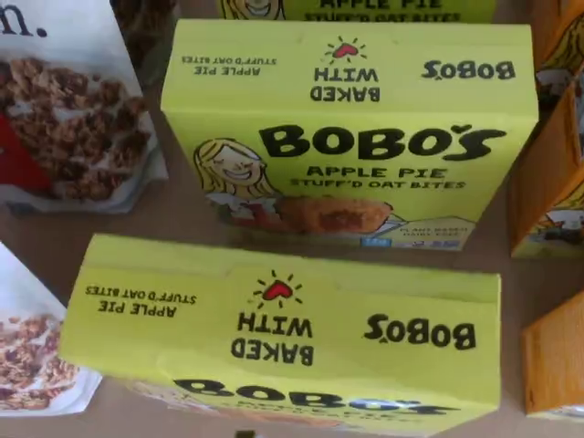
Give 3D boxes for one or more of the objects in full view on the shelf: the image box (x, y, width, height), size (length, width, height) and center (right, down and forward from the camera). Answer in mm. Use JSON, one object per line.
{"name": "green snack box", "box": [162, 20, 375, 230], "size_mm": [151, 57, 149], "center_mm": [28, -32, 301]}

